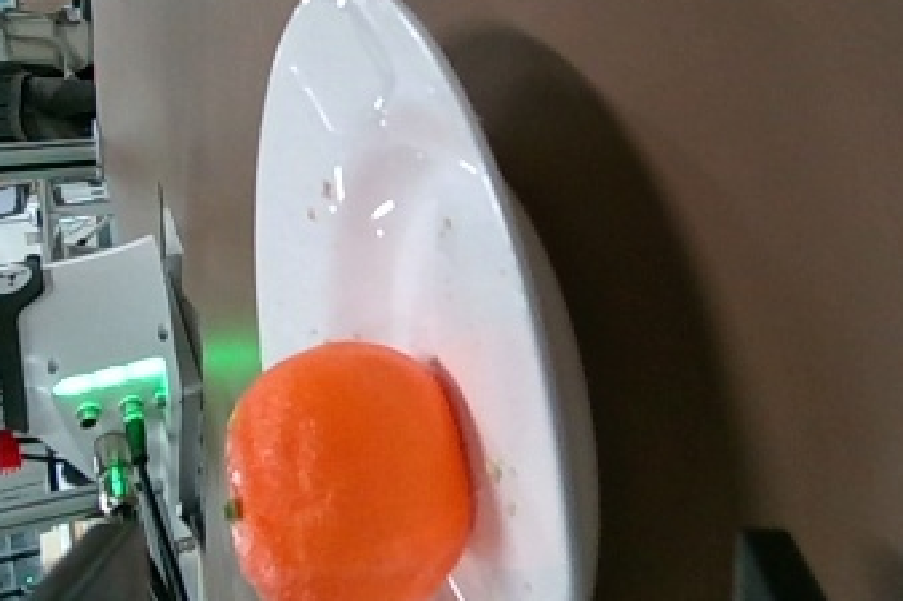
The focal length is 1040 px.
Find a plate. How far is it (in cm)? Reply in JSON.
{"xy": [396, 241], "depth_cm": 30.6}
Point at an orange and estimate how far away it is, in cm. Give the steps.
Location: (348, 482)
Edge pixels: (230, 502), (467, 462)
Size in pixels = sqrt((467 - 230)^2 + (502 - 462)^2) = 240 px
True size: about 6.2 cm
Distance = focal length * true size / size in pixels = 1040 * 6.2 / 240 = 26.9 cm
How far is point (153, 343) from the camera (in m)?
0.780
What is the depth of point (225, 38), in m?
0.559
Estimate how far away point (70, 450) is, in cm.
77.1
